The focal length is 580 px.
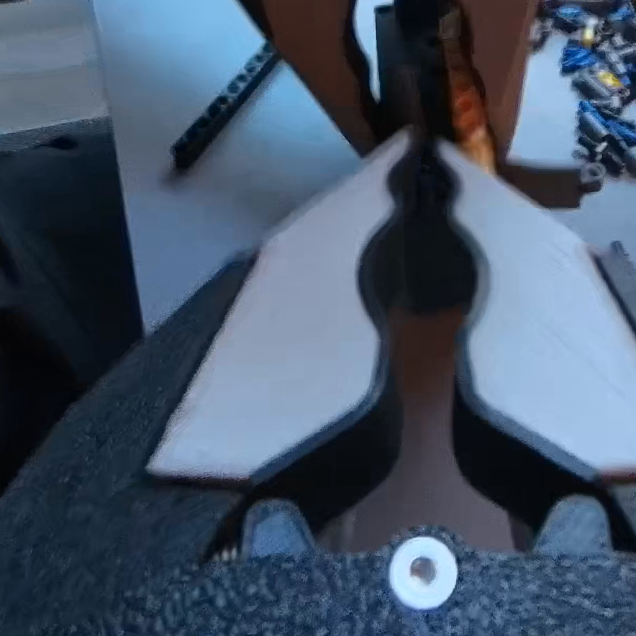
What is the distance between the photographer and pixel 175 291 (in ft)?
0.719

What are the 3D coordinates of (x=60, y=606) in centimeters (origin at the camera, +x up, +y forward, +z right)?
(-2.4, 6.5, -2.2)

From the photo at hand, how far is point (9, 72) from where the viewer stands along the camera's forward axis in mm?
1298

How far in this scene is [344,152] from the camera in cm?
24.7

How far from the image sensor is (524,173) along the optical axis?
17.6cm

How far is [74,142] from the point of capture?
0.387m

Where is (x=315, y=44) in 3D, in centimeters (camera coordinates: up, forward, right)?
(8.0, 15.9, -0.1)

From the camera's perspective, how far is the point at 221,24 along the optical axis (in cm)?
29.2

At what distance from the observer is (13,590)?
66 millimetres

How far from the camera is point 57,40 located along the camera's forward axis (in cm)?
134.5

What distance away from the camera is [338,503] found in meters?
0.081
